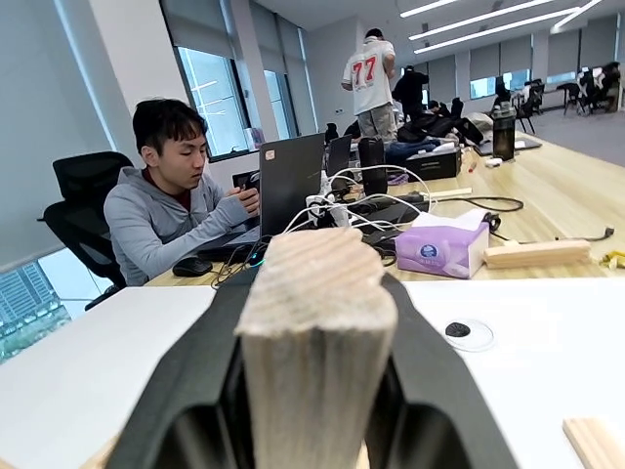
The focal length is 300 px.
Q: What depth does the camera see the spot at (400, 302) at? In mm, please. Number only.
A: 75
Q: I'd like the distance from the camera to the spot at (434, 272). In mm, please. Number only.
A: 477
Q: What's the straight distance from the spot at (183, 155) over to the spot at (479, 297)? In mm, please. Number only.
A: 812
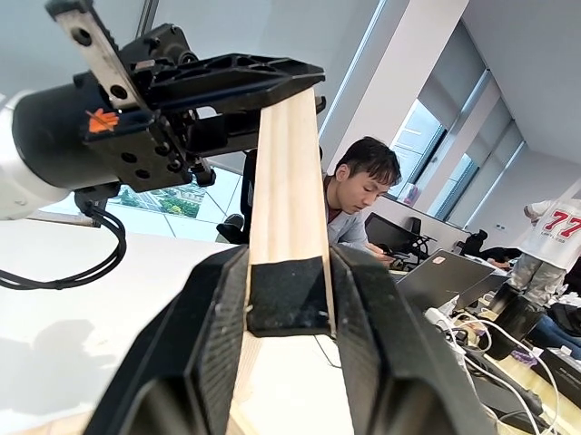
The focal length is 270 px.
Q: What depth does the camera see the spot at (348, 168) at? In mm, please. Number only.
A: 922
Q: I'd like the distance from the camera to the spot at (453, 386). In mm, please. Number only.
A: 48
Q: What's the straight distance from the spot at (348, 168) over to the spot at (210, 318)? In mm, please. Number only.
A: 918
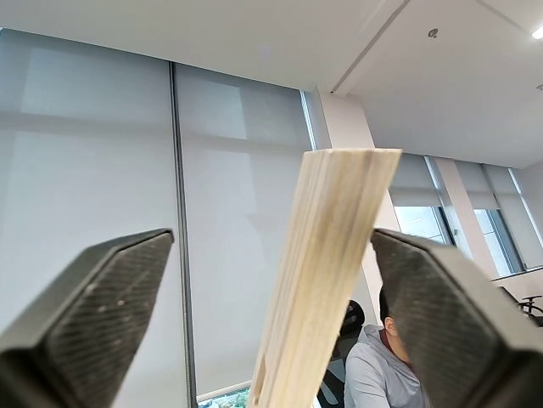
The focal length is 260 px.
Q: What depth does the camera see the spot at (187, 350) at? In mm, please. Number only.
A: 1347
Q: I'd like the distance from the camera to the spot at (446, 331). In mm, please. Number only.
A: 58
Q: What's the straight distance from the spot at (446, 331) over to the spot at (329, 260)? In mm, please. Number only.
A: 39
